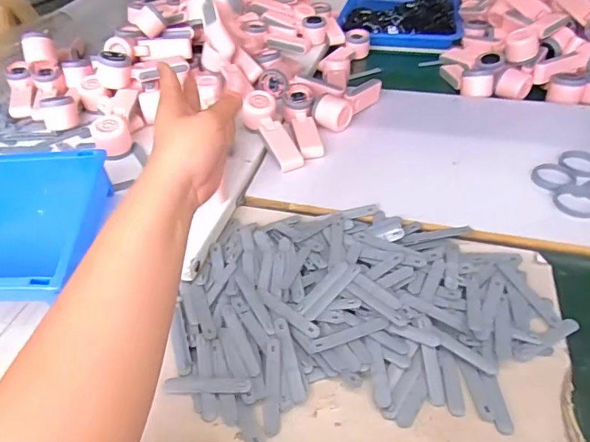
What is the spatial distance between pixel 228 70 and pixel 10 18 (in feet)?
5.56

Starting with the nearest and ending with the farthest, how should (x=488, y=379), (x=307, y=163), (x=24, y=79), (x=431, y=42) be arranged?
(x=488, y=379), (x=307, y=163), (x=24, y=79), (x=431, y=42)

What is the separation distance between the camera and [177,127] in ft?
1.21

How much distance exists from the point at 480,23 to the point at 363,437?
1067mm

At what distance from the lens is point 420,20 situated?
3.626 feet

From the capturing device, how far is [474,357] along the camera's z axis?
477mm

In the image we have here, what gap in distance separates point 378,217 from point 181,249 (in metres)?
0.34

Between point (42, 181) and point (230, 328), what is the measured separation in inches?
13.22

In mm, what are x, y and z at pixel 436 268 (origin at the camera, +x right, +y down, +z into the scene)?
(174, 59, 551)

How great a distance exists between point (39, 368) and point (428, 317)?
38.9cm

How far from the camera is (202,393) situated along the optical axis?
450 millimetres

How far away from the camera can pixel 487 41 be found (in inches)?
41.65

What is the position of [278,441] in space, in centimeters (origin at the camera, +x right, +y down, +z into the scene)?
(-1.6, 21.3, 42.1)

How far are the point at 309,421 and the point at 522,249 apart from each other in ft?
1.19

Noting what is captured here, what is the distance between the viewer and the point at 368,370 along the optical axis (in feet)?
1.52

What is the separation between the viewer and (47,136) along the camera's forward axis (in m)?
0.76

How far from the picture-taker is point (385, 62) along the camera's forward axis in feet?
3.61

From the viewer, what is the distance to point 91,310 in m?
0.30

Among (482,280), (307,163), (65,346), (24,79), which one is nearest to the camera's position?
(65,346)

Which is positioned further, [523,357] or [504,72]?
[504,72]

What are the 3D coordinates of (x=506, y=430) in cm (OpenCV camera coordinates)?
(20.0, 19.9, 42.6)

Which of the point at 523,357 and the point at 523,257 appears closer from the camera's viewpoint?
the point at 523,357

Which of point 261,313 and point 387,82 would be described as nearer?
point 261,313
